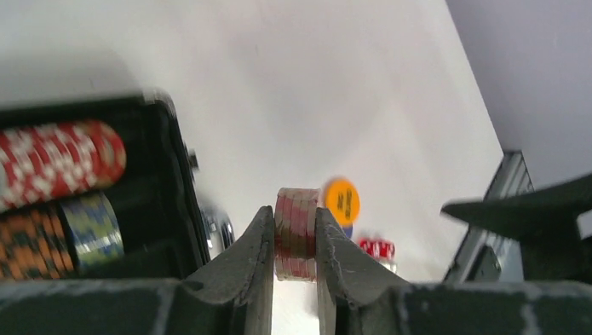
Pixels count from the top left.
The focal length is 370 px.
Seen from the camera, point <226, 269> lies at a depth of 0.08m.
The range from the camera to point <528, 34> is 0.54m.
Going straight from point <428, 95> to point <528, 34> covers 0.20m.
